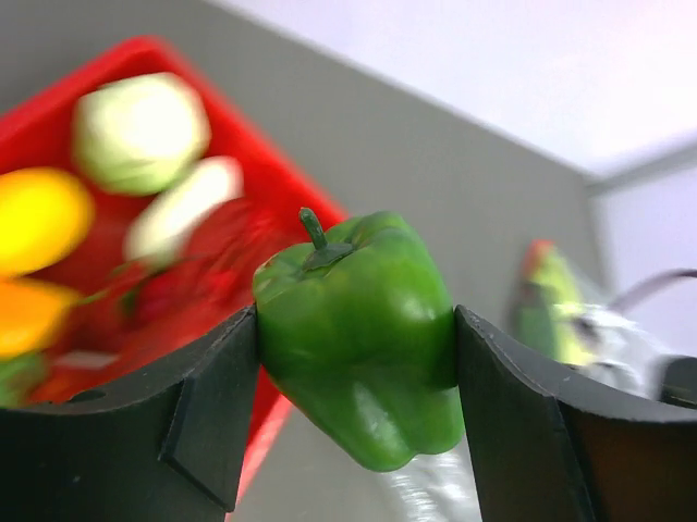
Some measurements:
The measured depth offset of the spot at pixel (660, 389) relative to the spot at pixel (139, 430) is 27.3 cm.
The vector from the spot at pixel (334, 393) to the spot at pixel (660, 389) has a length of 33.3 cm.
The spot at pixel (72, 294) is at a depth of 34.1 cm.
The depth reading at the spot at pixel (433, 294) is 13.0 cm.
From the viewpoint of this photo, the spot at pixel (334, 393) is 13.0 cm away.
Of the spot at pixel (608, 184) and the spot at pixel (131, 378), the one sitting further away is the spot at pixel (608, 184).
